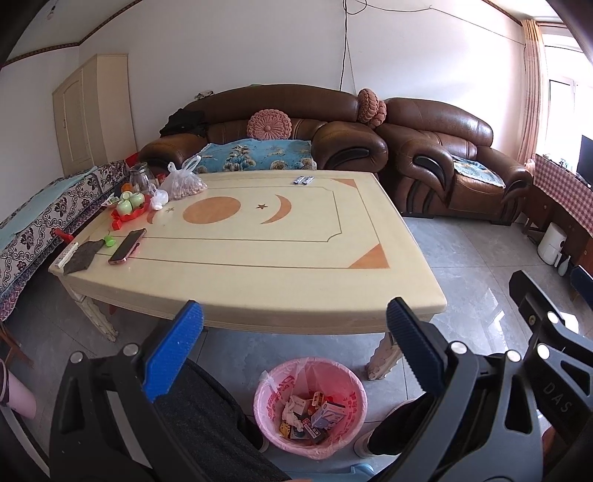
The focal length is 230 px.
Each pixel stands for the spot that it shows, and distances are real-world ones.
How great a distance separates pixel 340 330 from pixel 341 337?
0.449 metres

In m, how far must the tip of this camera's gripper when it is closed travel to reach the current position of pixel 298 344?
0.789

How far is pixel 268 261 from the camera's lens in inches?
20.69

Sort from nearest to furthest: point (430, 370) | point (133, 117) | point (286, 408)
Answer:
point (430, 370)
point (286, 408)
point (133, 117)

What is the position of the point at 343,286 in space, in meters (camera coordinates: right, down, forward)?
(0.097, 0.100, 0.461)

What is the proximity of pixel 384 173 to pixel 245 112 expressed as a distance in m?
1.300

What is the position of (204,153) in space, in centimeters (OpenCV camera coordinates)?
(-70.5, -65.1, 156.1)

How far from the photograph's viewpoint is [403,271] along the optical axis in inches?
19.16

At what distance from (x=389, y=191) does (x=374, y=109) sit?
774 millimetres

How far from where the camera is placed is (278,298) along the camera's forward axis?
17.23 inches

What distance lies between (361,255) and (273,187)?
488mm

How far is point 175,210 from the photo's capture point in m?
0.756

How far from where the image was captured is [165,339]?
78mm

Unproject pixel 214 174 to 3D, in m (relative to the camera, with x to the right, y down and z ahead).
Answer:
(-0.410, -0.316, 1.047)

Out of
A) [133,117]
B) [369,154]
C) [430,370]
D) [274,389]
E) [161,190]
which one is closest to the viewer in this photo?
[430,370]

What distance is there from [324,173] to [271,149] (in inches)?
26.55

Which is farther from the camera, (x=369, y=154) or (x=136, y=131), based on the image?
(x=136, y=131)

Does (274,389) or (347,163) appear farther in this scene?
(347,163)

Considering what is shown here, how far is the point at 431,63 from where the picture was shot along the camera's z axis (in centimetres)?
149.0

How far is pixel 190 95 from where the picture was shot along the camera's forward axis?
191.0 cm

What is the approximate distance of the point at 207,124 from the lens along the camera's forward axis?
181.5cm

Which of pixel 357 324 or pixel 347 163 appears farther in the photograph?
pixel 347 163

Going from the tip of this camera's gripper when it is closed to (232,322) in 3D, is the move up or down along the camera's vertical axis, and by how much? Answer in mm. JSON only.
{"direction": "down", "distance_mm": 142}

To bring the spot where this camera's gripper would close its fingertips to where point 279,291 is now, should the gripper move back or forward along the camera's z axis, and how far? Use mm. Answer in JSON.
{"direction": "forward", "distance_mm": 321}

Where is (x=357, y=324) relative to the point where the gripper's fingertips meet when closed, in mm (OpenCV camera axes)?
(126, 144, 306)

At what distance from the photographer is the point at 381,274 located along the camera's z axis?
48.3 cm

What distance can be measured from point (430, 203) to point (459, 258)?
0.502m
